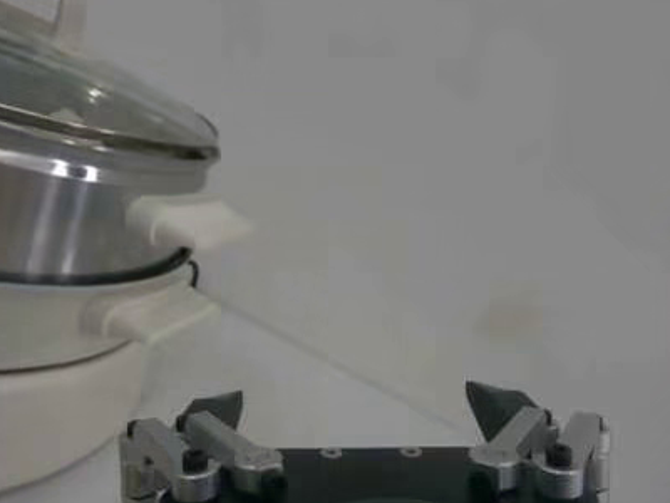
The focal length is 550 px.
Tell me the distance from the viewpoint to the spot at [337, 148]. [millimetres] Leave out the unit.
637

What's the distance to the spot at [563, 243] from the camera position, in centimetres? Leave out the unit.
56.7

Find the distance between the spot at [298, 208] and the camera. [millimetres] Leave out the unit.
652

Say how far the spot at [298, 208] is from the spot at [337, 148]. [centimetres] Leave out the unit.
8.3

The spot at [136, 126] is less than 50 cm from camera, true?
Yes

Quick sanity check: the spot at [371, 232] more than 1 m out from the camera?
No

